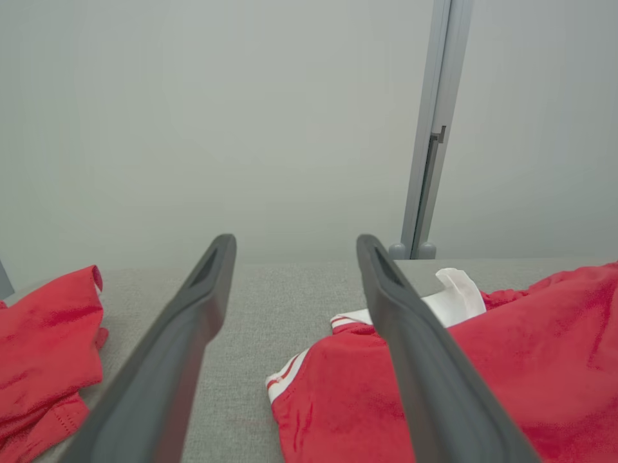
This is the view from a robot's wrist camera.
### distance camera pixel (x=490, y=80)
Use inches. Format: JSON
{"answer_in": 23}

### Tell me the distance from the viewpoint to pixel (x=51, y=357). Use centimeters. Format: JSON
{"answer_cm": 22}

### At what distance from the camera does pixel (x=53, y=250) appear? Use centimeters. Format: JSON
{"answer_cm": 72}

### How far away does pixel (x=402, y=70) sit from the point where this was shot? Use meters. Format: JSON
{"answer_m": 0.57}

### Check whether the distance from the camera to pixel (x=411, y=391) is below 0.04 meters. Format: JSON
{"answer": false}

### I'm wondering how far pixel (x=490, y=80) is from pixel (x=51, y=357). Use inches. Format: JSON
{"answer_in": 29}

